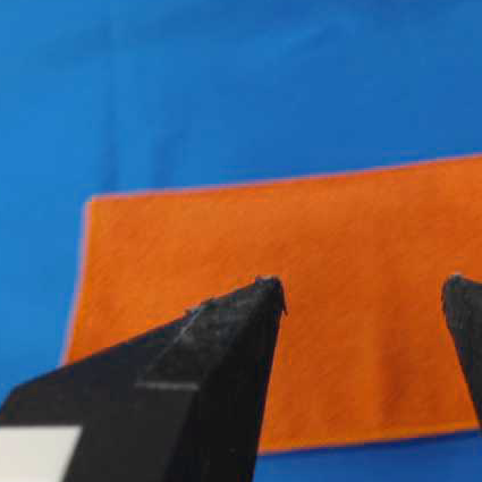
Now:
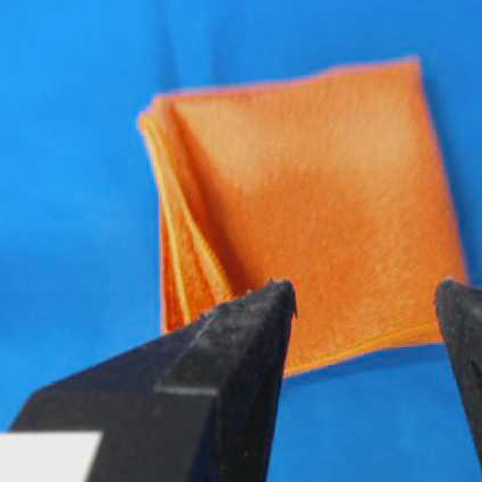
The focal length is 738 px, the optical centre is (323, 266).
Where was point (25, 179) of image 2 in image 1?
out of view
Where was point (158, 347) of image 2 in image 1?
on the gripper
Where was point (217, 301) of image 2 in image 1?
hidden
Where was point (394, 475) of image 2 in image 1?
out of view
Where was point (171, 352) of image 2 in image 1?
on the gripper
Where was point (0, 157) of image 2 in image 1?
out of view
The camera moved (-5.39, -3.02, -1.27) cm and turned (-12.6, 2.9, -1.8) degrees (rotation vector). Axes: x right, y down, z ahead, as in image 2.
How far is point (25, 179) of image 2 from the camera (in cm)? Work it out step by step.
In image 1: out of view, so can't triangulate
Estimated depth ≈ 38.9 cm
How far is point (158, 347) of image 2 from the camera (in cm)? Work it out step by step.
In image 1: it moves with the camera, so can't triangulate
Estimated depth ≈ 10.4 cm
